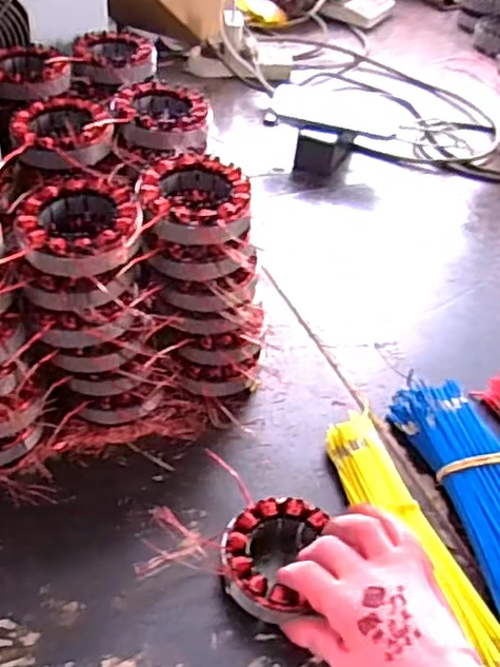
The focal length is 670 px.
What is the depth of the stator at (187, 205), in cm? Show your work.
Endpoints: (137, 193), (251, 193)
Actual size ≈ 8.7 cm
Size in the image = 251 − 137 = 114 px
Depth = focal length × actual size ÷ size in the image = 670 × 8.7 ÷ 114 = 51.1 cm
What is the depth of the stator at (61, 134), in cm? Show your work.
Endpoints: (9, 134), (114, 134)
Actual size ≈ 9.0 cm
Size in the image = 114 − 9 = 105 px
Depth = focal length × actual size ÷ size in the image = 670 × 9.0 ÷ 105 = 57.4 cm
